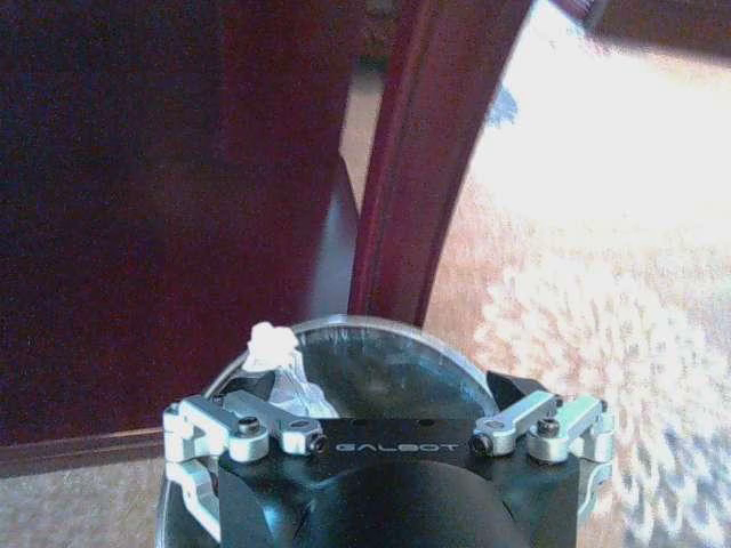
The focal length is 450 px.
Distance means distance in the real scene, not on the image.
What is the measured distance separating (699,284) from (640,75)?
0.96 meters

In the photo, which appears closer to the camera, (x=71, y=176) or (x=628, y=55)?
(x=71, y=176)

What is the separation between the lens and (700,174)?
1113 mm

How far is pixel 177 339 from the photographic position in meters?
0.49

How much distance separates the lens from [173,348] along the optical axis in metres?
0.49

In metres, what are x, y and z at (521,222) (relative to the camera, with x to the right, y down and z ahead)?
(0.308, -0.104, 0.852)

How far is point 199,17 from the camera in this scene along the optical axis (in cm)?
52.7

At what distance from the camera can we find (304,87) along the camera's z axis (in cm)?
62.2

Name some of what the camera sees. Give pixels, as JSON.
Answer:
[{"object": "crumpled white paper wad", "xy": [274, 344]}]

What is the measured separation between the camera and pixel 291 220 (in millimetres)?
639

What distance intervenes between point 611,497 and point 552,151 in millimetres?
768

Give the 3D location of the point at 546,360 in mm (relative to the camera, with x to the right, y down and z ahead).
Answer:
(276, 124, 658)

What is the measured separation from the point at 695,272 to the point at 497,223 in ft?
1.32

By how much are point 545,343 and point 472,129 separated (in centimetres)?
47.5

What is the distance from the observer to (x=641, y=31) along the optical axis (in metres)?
1.60

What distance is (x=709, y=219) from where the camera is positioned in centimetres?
98.4

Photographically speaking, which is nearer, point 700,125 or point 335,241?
point 335,241

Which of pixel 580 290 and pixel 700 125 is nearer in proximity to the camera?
pixel 580 290
